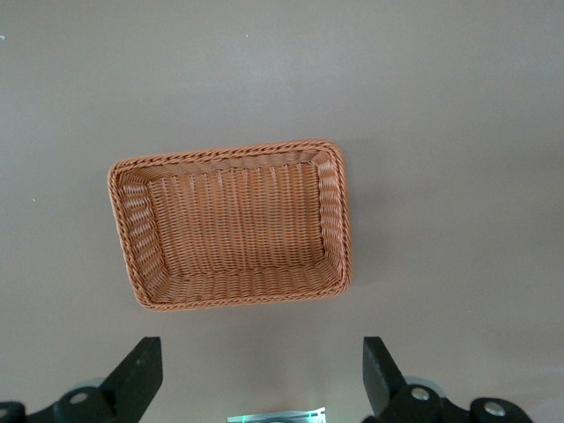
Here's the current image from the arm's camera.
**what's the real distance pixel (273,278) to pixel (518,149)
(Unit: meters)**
0.444 m

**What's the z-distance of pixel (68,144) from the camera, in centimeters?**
53.9 cm

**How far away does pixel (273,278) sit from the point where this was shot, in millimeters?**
563 mm

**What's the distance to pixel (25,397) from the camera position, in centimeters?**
65.3 cm

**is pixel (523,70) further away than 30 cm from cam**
yes

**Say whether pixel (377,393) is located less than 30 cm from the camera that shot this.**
yes

